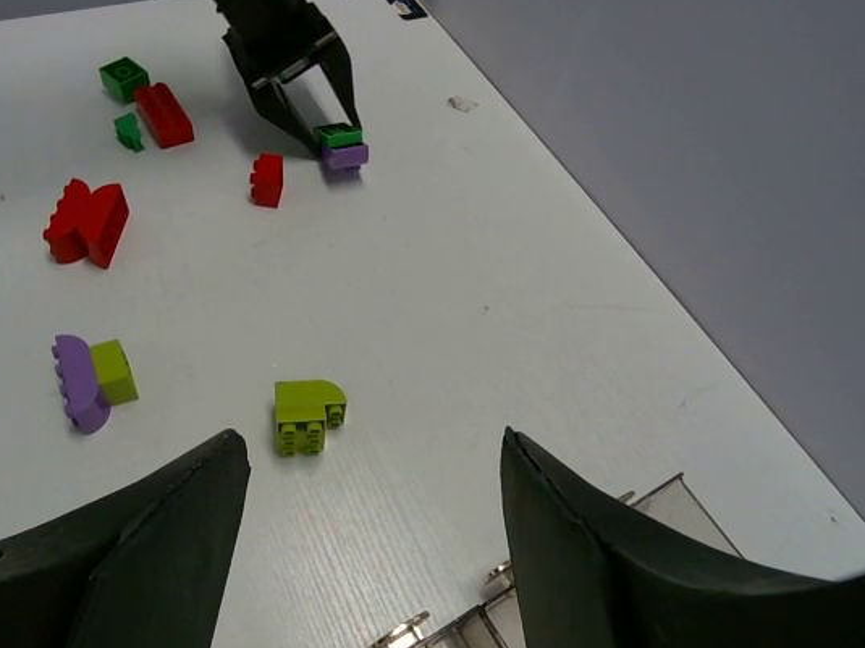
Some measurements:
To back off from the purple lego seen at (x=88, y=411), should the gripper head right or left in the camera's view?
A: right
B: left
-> A
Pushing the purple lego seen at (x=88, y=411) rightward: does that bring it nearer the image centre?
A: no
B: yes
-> B
